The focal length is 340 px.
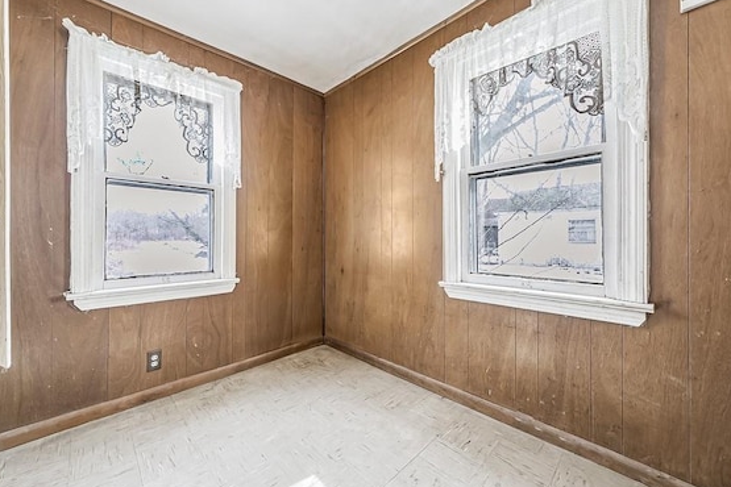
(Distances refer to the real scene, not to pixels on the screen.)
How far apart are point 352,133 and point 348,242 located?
36.2 inches

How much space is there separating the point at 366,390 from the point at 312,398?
14.4 inches

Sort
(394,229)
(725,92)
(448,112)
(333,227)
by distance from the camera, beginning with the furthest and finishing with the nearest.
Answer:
1. (333,227)
2. (394,229)
3. (448,112)
4. (725,92)

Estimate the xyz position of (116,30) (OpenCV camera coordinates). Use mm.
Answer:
(-1484, -1263, 1932)

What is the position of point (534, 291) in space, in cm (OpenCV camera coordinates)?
(86, 25, 185)

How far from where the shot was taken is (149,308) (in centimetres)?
210

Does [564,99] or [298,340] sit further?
[298,340]

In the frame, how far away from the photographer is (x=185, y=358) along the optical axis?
2259 mm

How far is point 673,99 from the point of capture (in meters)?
1.46

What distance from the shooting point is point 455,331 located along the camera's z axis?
2.21 meters

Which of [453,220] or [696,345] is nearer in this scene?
[696,345]

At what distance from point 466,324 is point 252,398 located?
4.68 ft

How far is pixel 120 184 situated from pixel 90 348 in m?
0.96

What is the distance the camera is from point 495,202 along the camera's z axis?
2074 mm

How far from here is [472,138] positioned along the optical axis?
213 centimetres

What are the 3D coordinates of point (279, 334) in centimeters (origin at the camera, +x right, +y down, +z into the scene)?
(-73, 76, 284)

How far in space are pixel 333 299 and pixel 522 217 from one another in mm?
1740

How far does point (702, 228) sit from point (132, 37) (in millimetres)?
3029

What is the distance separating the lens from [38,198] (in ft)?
5.52

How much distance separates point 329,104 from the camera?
308cm

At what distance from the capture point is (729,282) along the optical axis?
1369mm

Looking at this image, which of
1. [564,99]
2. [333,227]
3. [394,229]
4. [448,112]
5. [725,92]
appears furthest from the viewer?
[333,227]

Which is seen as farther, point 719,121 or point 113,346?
point 113,346
